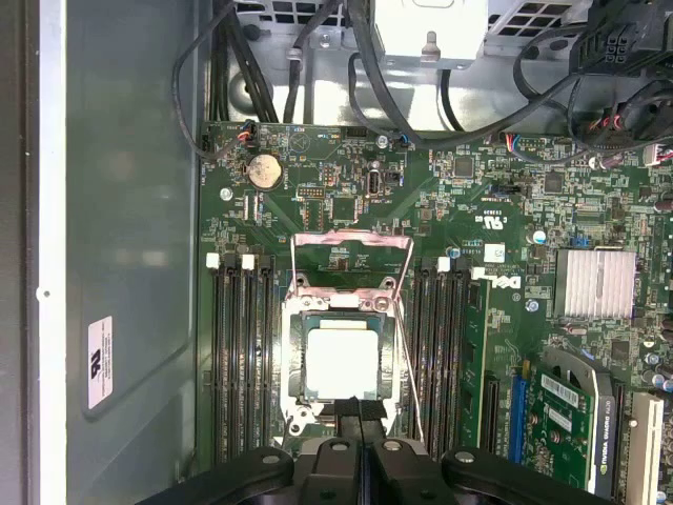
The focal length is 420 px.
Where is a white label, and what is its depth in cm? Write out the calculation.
Position in the image: (100, 361)
Endpoints: (100, 320), (100, 402)
Size in the image = 402 - 320 = 82 px
True size ≈ 3.1 cm
Distance = focal length · true size / size in the image = 420 · 3.1 / 82 = 15.9 cm
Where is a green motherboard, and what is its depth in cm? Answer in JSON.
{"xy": [317, 205], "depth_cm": 26.3}
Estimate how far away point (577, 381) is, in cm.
21.7
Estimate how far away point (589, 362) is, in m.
0.213
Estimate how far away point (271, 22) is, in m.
0.260
